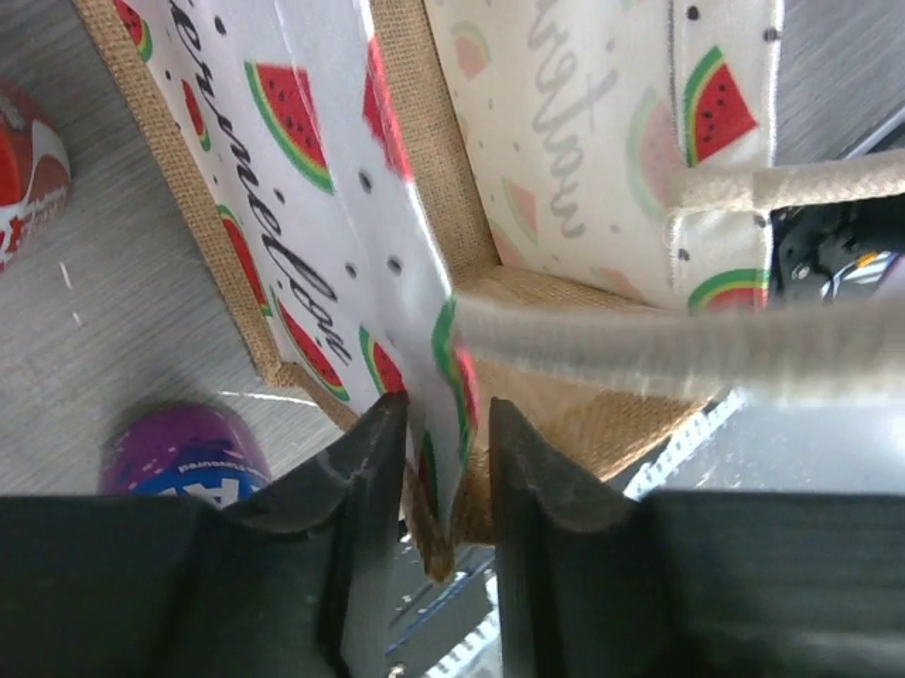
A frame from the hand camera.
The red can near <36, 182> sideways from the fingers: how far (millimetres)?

97 millimetres to the left

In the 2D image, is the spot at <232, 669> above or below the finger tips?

below

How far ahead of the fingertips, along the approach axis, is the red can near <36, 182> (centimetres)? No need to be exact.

3 centimetres

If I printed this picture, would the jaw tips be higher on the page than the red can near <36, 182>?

no

